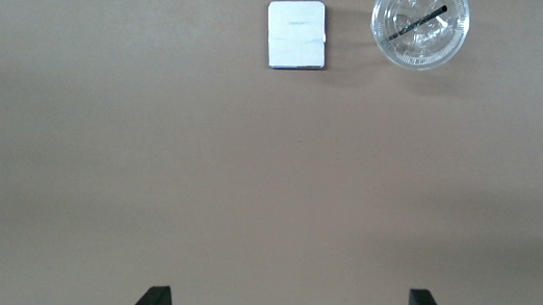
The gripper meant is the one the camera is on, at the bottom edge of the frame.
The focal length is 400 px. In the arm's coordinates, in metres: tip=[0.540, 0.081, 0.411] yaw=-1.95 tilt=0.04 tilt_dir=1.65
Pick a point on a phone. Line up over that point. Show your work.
Phone: pixel (296, 35)
Spot straight below the gripper: (322, 154)
Error right in the image ≈ -0.032 m
Error up in the image ≈ 0.163 m
Image right, in the arm's axes = (cos(yaw), sin(yaw)) = (cos(-1.95), sin(-1.95)) = (-0.370, -0.929)
Image up, in the arm's axes = (-sin(yaw), cos(yaw)) = (0.929, -0.370)
Move = error right · image right + error up · image up = -0.032 · (-0.370, -0.929) + 0.163 · (0.929, -0.370) = (0.163, -0.031) m
Target = tip + move = (0.540, 0.081) + (0.163, -0.031) = (0.703, 0.050) m
Length of the move = √(0.163² + (-0.031)²) = 0.166 m
Lined up before the move (within 0.02 m)? 0.166 ≥ 0.02, so no
